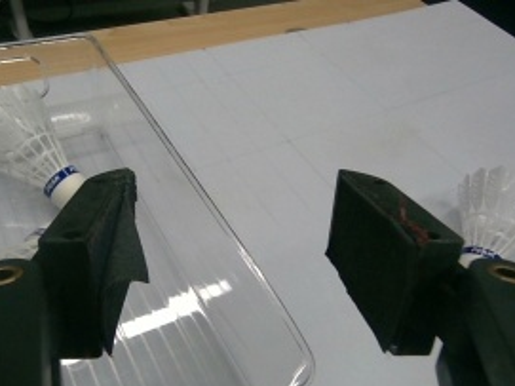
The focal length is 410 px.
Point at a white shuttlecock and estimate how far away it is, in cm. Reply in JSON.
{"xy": [510, 204], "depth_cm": 27.2}
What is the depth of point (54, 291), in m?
0.078
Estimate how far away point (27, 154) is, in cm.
24.9
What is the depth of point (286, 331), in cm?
16.3
